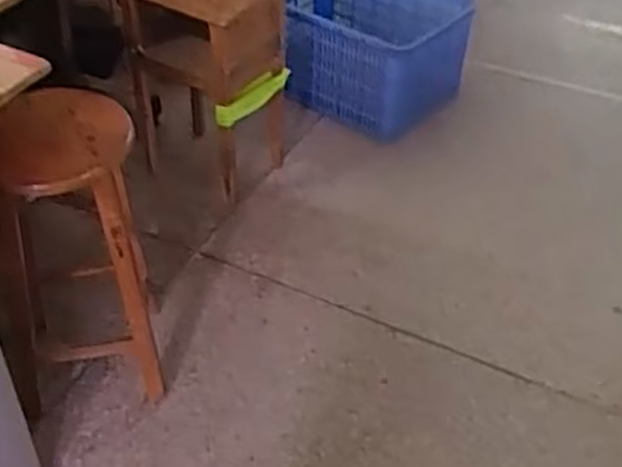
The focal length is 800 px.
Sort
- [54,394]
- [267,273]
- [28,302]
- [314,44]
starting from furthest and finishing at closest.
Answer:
1. [314,44]
2. [267,273]
3. [54,394]
4. [28,302]

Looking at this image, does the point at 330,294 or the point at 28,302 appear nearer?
the point at 28,302

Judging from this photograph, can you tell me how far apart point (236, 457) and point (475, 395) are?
0.531 m

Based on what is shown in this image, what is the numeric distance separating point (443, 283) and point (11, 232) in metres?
1.080

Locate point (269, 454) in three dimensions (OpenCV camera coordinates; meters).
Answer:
(-0.083, 0.445, 1.613)

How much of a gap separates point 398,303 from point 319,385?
1.074 ft

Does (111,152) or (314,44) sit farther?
(314,44)

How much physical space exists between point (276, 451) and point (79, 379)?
1.532ft

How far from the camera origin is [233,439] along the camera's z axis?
1.636 meters

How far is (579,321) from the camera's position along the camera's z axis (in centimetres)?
191.8

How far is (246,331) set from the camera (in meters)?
1.914

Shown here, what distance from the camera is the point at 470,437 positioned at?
5.444 ft

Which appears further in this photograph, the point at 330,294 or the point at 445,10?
the point at 445,10

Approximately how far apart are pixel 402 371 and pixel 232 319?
1.408 feet

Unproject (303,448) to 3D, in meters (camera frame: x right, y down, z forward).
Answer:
(-0.014, 0.428, 1.598)

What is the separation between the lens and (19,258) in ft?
4.705

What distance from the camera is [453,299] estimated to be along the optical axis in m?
1.991

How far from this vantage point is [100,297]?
1.797 metres

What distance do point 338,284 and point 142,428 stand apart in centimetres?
62.4

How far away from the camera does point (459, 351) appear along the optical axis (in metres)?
1.858

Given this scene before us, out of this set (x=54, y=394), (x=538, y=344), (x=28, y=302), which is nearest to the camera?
(x=28, y=302)

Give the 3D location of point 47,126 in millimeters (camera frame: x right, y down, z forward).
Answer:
(-487, -197, 1465)

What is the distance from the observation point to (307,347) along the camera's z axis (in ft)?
6.138
